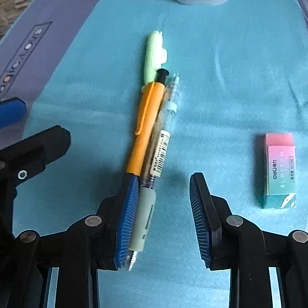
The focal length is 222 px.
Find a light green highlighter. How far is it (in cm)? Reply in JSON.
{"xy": [154, 54], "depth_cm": 17.6}
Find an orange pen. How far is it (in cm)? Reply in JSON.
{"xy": [147, 124], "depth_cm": 14.7}
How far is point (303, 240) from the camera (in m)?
0.060
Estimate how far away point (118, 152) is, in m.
0.152
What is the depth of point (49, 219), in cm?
13.7
